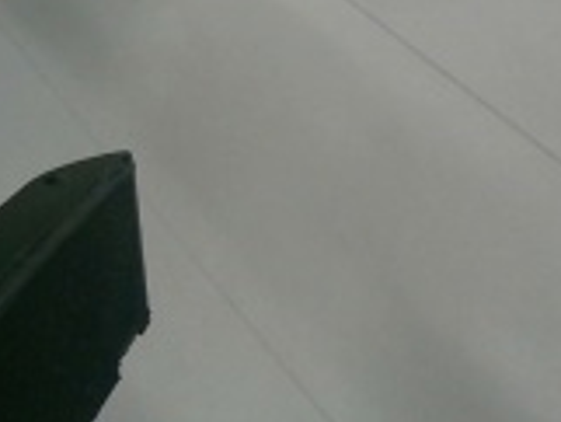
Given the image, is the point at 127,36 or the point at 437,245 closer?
the point at 437,245

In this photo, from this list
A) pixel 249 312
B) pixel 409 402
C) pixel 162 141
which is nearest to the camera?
pixel 409 402

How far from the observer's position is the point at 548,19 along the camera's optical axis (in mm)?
225

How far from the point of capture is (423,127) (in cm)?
22.0

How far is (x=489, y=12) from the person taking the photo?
0.762ft

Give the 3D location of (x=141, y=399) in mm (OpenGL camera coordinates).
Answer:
(-35, -49, -209)

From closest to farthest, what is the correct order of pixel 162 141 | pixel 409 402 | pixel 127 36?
pixel 409 402 → pixel 162 141 → pixel 127 36

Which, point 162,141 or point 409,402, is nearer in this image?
point 409,402

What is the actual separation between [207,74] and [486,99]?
0.301 feet

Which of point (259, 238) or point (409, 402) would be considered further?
point (259, 238)

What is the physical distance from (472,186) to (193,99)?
96mm

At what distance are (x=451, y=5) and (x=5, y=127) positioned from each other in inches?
6.04

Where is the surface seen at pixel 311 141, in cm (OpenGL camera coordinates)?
(1.0, 2.1, -22.9)

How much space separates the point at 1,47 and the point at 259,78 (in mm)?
102

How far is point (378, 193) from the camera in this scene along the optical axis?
0.215 metres

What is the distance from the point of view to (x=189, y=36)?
0.858ft

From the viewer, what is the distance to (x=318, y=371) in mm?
198

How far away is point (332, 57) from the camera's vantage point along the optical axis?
0.792ft

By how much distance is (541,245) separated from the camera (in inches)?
7.66

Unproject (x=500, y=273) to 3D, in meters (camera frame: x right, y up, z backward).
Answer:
(0.058, -0.016, -0.195)

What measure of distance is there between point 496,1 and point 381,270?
97mm

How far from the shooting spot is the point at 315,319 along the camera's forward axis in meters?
0.204

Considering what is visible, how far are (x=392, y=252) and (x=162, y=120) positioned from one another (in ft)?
0.295
